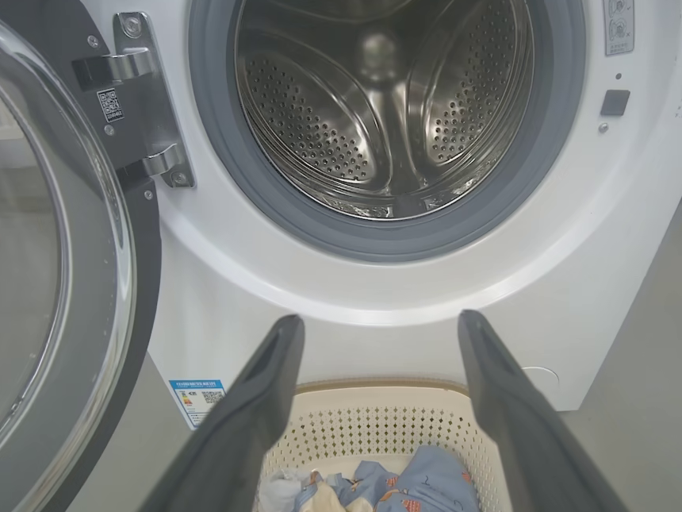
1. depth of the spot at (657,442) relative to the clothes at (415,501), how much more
By about 0.105 m.
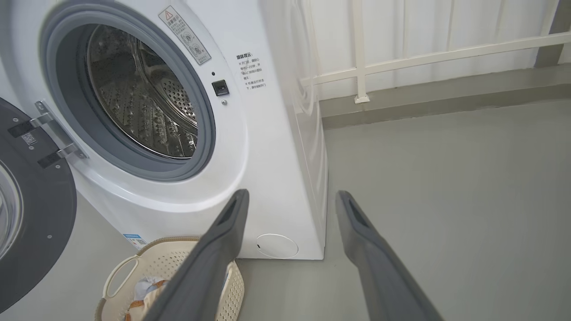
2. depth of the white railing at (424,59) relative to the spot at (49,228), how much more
By about 0.525 m.
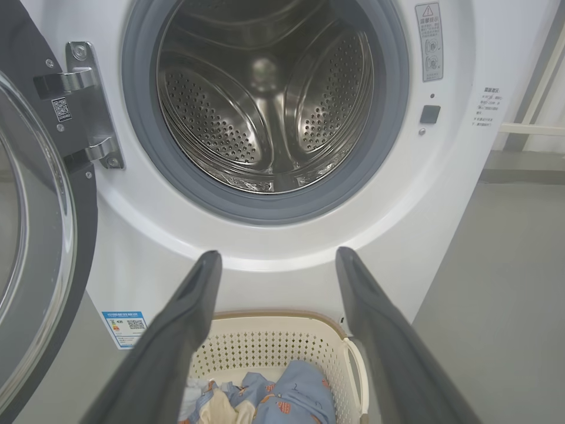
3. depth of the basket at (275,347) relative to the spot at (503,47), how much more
By about 0.217 m.
